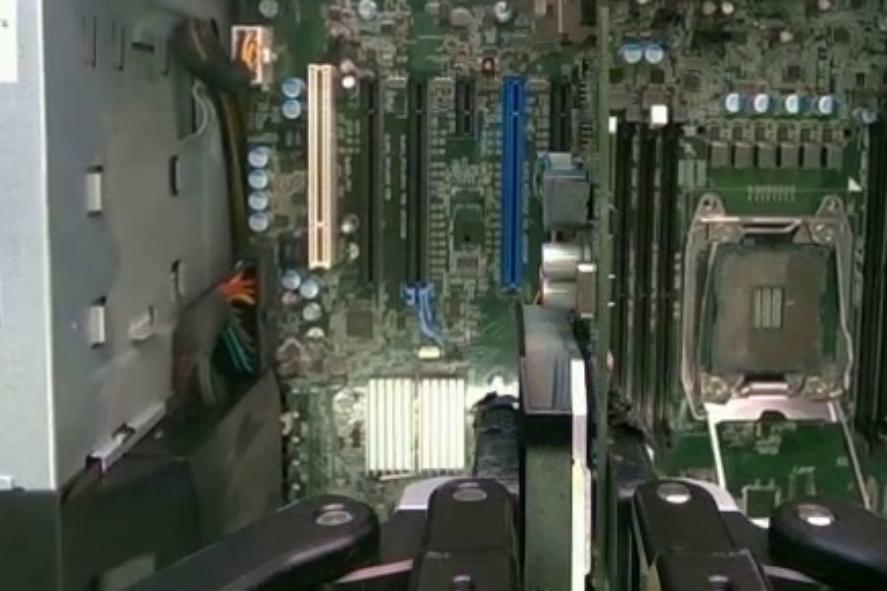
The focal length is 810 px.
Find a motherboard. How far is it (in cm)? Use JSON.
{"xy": [761, 117], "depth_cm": 35.6}
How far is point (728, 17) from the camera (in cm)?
34.9
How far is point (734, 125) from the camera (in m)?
0.356
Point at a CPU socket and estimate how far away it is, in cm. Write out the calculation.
Pixel: (767, 281)
Endpoints: (766, 215), (766, 401)
Span in pixels = 401 - 215 = 186 px
Physical span ≈ 8.4 cm
Distance from the camera = focal length × physical span / span in pixels = 810 × 8.4 / 186 = 36.6 cm
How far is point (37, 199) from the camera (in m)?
0.204
